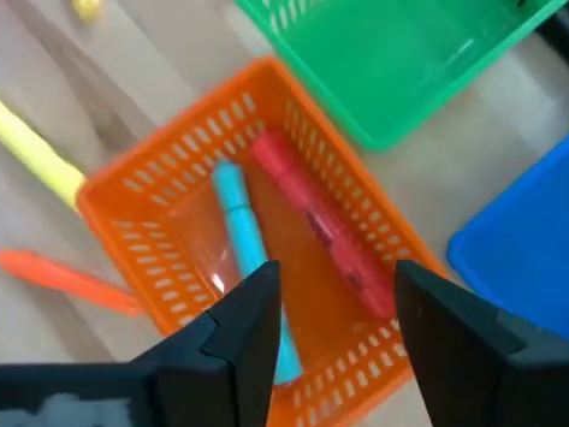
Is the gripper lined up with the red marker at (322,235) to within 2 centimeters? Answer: Nope
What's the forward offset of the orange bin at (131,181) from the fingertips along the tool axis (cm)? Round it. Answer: 8 centimeters
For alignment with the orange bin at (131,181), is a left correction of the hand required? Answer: Yep
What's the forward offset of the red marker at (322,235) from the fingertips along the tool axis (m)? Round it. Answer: 0.10 meters
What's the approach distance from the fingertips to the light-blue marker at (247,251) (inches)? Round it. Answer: 3 inches
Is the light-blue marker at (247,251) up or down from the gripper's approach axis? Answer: Down
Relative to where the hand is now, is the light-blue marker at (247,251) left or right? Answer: Left
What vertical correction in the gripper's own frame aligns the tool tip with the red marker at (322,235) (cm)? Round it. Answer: Down by 3 centimeters
